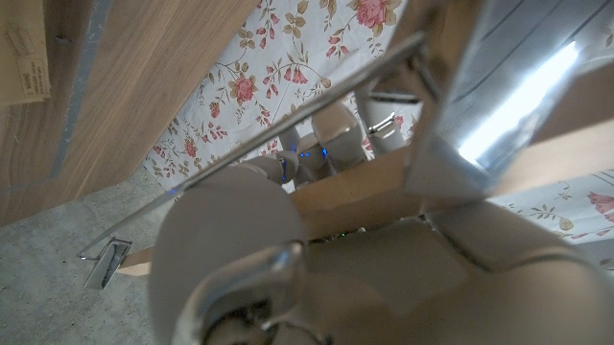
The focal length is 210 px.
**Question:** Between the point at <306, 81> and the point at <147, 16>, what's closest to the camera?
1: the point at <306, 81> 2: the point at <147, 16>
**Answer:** 2

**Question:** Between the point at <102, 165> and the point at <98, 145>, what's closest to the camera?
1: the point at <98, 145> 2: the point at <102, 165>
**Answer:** 1

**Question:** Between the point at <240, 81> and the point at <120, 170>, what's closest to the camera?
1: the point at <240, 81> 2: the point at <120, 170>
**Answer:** 1

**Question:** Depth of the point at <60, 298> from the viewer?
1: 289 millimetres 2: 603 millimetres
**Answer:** 2

